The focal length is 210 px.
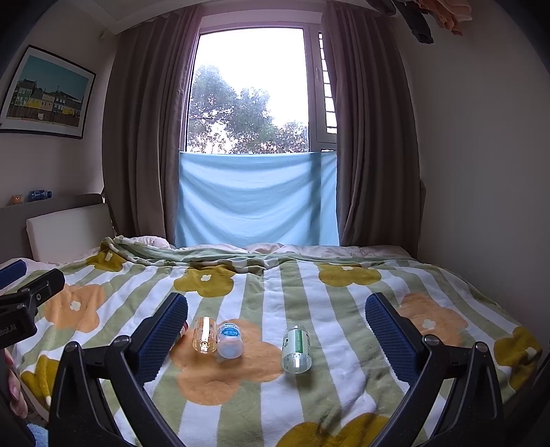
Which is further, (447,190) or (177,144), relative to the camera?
(177,144)

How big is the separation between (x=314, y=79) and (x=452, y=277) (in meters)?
1.391

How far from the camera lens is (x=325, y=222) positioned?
4.270 ft

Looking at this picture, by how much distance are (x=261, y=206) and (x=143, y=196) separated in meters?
0.708

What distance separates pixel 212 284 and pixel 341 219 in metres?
0.805

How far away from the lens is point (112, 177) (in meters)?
0.993

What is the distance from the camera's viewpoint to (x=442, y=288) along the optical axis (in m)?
0.533

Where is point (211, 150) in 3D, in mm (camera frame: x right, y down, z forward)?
(-404, -537, 1236)

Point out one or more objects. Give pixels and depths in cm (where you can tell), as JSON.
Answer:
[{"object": "wall", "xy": [481, 172]}, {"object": "amber cup", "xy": [204, 334], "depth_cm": 41.1}, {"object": "green-label cup", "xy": [296, 349], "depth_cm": 35.2}]

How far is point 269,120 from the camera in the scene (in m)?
1.217

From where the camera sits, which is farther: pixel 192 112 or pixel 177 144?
pixel 192 112

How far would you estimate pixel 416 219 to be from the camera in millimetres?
1057

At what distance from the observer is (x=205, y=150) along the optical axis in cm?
123.4

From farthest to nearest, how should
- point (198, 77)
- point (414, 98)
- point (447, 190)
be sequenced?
point (198, 77), point (414, 98), point (447, 190)

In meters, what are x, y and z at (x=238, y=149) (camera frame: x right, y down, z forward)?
(-0.228, -0.536, 1.245)

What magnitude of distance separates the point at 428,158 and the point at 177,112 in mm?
1476

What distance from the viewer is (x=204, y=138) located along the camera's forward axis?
1.217 metres

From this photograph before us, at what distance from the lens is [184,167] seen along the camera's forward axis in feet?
3.867
